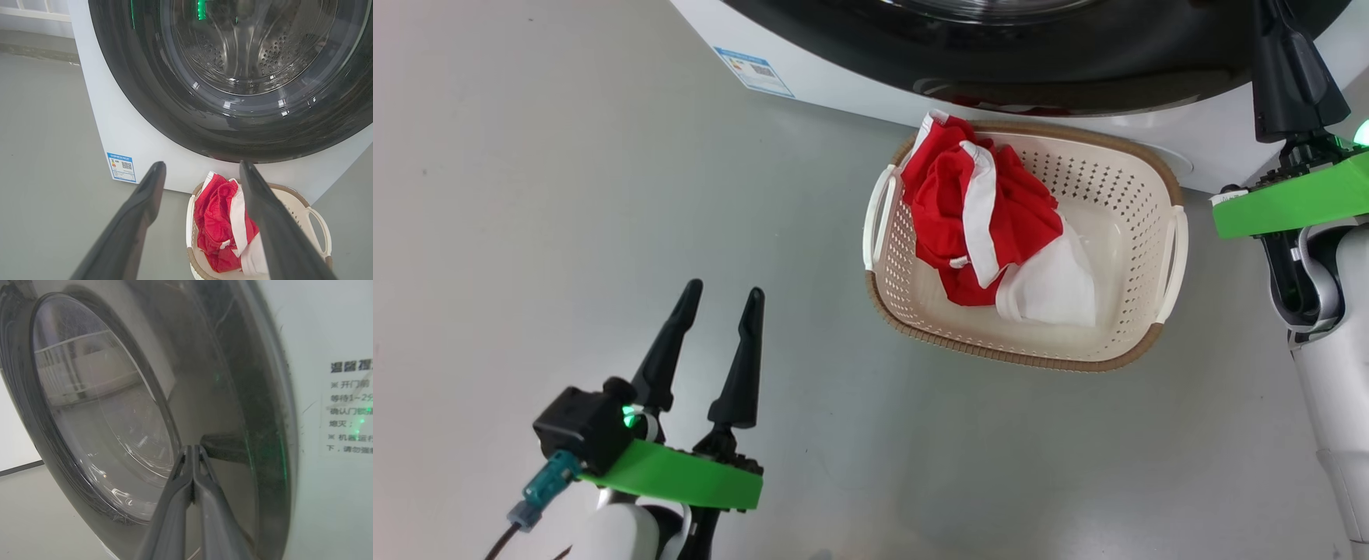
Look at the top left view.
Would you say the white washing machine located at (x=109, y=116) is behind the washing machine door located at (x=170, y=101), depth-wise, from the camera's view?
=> Yes.
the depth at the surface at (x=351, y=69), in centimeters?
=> ~25.1 cm.
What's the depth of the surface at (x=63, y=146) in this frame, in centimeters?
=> ~70.1 cm.
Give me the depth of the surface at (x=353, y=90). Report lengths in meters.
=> ~0.256 m.
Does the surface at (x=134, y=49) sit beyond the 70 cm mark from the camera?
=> No.
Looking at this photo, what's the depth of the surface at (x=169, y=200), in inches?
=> ~22.2 in.
